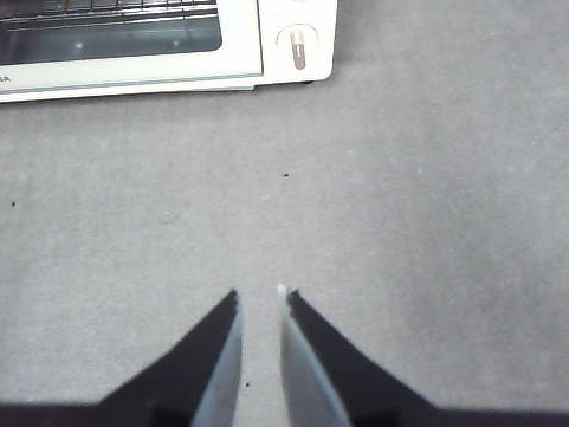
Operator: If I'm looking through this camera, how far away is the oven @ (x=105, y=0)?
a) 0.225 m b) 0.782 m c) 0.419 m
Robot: c
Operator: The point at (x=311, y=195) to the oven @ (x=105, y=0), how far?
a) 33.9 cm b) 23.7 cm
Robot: b
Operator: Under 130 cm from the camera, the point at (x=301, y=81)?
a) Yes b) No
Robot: a
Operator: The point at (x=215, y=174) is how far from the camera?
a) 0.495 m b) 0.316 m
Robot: a
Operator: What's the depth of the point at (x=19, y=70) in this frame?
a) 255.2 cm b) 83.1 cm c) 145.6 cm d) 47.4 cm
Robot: d
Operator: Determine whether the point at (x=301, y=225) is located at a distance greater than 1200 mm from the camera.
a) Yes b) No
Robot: b
